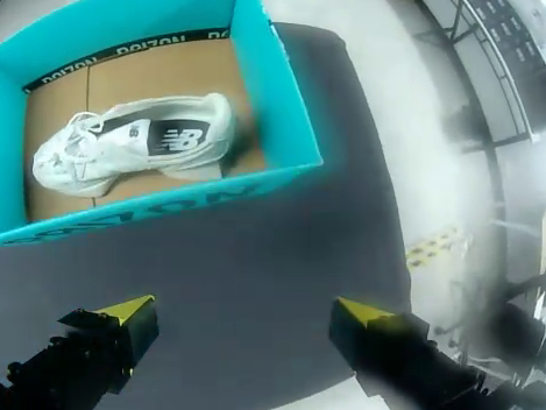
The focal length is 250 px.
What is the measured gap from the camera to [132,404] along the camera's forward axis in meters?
0.26

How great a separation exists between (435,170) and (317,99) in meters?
1.56

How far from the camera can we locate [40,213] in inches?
9.69

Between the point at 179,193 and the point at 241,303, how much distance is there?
0.22 meters

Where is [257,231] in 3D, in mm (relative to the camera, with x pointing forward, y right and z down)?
(342, -21, 37)

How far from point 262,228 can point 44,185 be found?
320 mm

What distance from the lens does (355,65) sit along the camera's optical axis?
4.503 feet

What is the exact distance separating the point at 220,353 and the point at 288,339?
0.11 metres

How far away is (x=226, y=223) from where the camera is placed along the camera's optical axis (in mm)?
332

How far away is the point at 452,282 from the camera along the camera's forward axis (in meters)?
1.48

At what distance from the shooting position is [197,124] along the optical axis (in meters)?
0.28

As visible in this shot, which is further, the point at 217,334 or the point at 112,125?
the point at 217,334

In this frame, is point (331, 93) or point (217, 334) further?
point (331, 93)

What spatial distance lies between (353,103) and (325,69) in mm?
80

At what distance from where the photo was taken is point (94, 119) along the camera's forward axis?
0.674 feet

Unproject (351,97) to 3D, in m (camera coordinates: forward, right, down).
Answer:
(0.404, 0.146, -0.196)

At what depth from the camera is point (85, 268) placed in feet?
0.89

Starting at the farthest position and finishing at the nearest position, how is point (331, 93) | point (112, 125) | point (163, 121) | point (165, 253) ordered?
point (331, 93) → point (165, 253) → point (163, 121) → point (112, 125)

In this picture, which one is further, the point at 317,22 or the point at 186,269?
the point at 317,22

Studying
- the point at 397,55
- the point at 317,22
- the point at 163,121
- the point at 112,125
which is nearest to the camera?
the point at 112,125

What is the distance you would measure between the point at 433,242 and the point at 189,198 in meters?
1.74

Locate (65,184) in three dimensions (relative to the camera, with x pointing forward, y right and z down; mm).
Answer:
(228, -259, -28)

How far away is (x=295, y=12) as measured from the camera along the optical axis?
130.6cm
